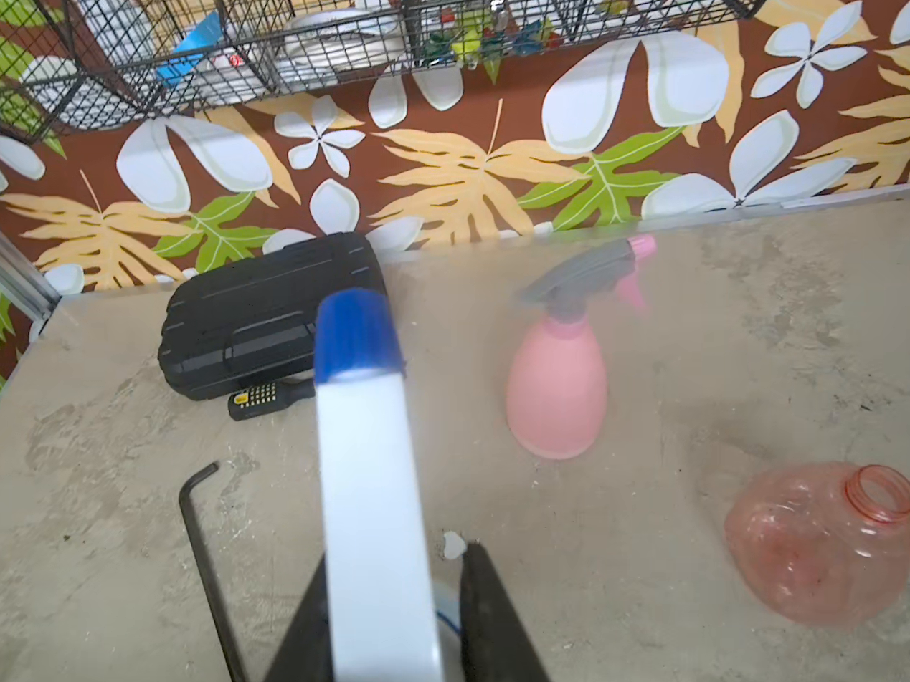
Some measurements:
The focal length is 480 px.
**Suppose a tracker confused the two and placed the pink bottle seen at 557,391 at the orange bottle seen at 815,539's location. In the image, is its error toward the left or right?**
right

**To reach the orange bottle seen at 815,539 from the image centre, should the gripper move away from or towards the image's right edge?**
towards

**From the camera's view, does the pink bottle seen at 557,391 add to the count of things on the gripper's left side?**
no

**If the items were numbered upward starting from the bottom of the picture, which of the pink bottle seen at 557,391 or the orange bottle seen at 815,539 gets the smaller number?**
the orange bottle

